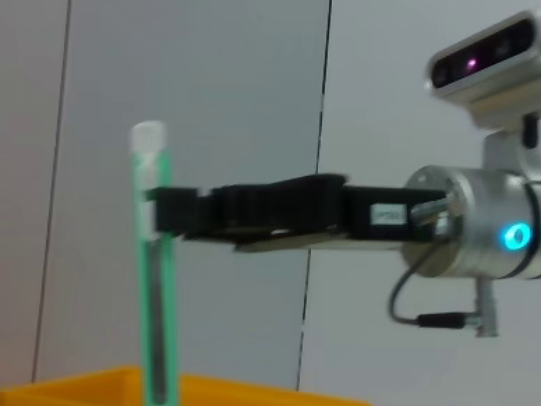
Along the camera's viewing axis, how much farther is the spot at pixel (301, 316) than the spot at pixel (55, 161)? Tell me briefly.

It's 34.1 cm farther away.

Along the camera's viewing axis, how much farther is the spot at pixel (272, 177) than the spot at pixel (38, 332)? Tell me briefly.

It's 27.5 cm farther away.

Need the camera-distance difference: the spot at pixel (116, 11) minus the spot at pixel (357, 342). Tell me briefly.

Around -26.3 cm, I think.

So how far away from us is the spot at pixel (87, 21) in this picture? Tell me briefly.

63.9 cm, roughly.

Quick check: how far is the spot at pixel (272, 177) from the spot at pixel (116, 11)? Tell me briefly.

Roughly 27.9 cm.

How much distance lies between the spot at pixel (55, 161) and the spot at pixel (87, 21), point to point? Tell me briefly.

Roughly 10.9 cm.

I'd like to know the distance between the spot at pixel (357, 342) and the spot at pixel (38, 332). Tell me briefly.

My estimate is 41.6 cm.

